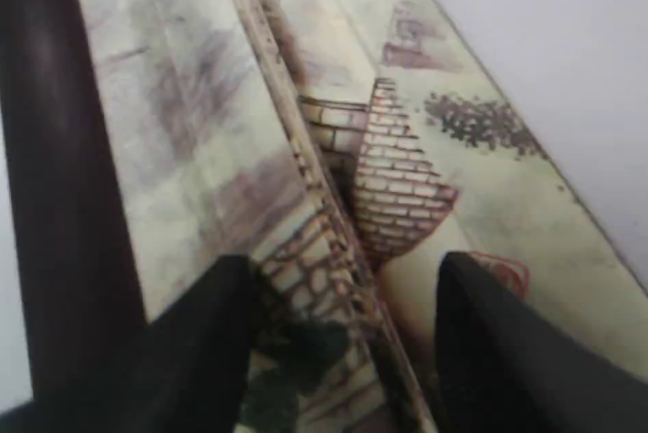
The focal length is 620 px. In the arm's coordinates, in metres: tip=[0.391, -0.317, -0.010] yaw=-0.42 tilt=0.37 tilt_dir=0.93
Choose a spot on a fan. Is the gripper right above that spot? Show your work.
Fan: at (394, 173)
Spot straight below the gripper: (341, 300)
Error right in the picture ≈ 0.014 m
Error up in the picture ≈ 0.025 m
Picture right, in the arm's axes = (cos(yaw), sin(yaw)) = (cos(-0.42), sin(-0.42)) = (0.913, -0.408)
Picture up, in the arm's axes = (-sin(yaw), cos(yaw)) = (0.408, 0.913)
Move = error right × picture right + error up × picture up = 0.014 × (0.913, -0.408) + 0.025 × (0.408, 0.913) = (0.023, 0.017) m
Target = tip + move = (0.391, -0.317) + (0.023, 0.017) = (0.414, -0.300) m
Distance to move = √(0.023² + 0.017²) = 0.029 m
Lined up (within 0.02 m)? 0.029 ≥ 0.02, so no
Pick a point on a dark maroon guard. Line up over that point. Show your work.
Dark maroon guard: at (52, 165)
Spot straight below the gripper: (341, 300)
Error right in the picture ≈ -0.058 m
Error up in the picture ≈ 0.027 m
Picture right, in the arm's axes = (cos(yaw), sin(yaw)) = (cos(-0.42), sin(-0.42)) = (0.913, -0.408)
Picture up, in the arm's axes = (-sin(yaw), cos(yaw)) = (0.408, 0.913)
Move = error right × picture right + error up × picture up = -0.058 × (0.913, -0.408) + 0.027 × (0.408, 0.913) = (-0.042, 0.048) m
Target = tip + move = (0.391, -0.317) + (-0.042, 0.048) = (0.349, -0.269) m
Distance to move = √((-0.042)² + 0.048²) = 0.064 m
Lined up to begin with (within 0.02 m)? 0.064 ≥ 0.02, so no
